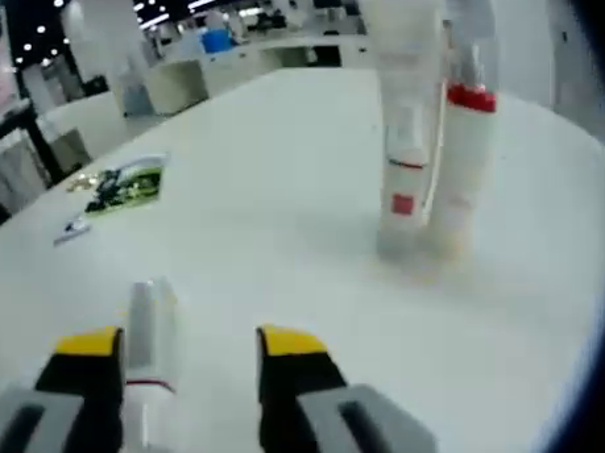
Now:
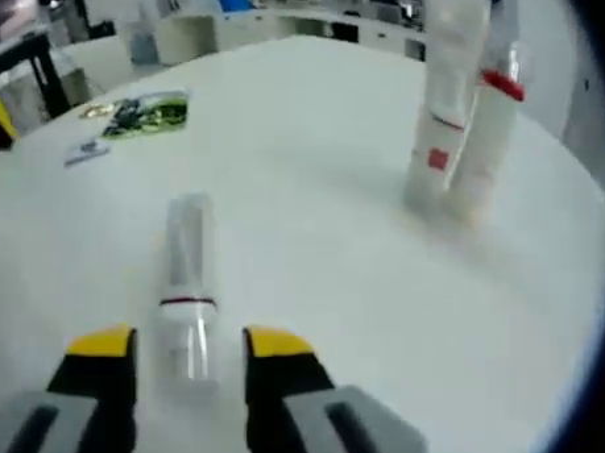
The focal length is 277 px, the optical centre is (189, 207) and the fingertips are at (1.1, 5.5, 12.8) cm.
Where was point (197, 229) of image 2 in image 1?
[151, 319]
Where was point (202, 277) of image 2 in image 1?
[155, 363]
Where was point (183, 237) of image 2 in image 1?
[141, 325]
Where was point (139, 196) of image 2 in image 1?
[118, 275]
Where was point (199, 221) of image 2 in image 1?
[154, 312]
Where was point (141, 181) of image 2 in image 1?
[118, 260]
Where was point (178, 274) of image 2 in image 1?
[137, 358]
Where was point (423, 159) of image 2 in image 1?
[388, 206]
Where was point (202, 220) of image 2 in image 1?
[156, 310]
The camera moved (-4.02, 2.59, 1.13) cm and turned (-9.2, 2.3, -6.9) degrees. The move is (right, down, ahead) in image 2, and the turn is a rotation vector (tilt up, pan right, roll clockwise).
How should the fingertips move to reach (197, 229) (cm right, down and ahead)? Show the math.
Match in image 1: (151, 319)
Lens distortion: small
With the camera's turn undone = (151, 319) rotated by (9.2, -2.3, 6.9) degrees = (132, 265)
Shift in x = 132 − 197 = -65 px
Pixels from centre = 132 − 189 = -57 px
Depth = (focal length × move right − pixels from centre × move ahead) ÷ shift = (277 × (-4.02) − (-57) × 1.13) ÷ (-65) = (-1113.54 − (-64.41)) ÷ (-65) = -1049.13 ÷ (-65) = 16.1 cm
Right of the camera = (x − centre x) × depth ÷ focal length = (197 − 189) × 16.1 ÷ 277 = 0.5 cm
Down from the camera = (y − centre y) × depth ÷ focal length = (229 − 207) × 16.1 ÷ 277 = 1.3 cm
From the fingertips = (right, down, depth) − fingertips = (0.5, 1.3, 16.1) − (1.1, 5.5, 12.8) = (-0.6, -4.2, 3.3) cm
Would the fingertips close on that exact spot? no
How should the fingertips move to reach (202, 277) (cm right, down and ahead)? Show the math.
Match in image 1: (155, 363)
Lens distortion: too large to triangulate
Estimated depth ≈ 13.3 cm
Right of the camera = (x − centre x) × depth ÷ focal length = (202 − 189) × 13.3 ÷ 277 = 0.6 cm
Down from the camera = (y − centre y) × depth ÷ focal length = (277 − 207) × 13.3 ÷ 277 = 3.4 cm
From the fingertips = (right, down, depth) − fingertips = (0.6, 3.4, 13.3) − (1.1, 5.5, 12.8) = (-0.5, -2.1, 0.5) cm
Would the fingertips close on that exact spot? no
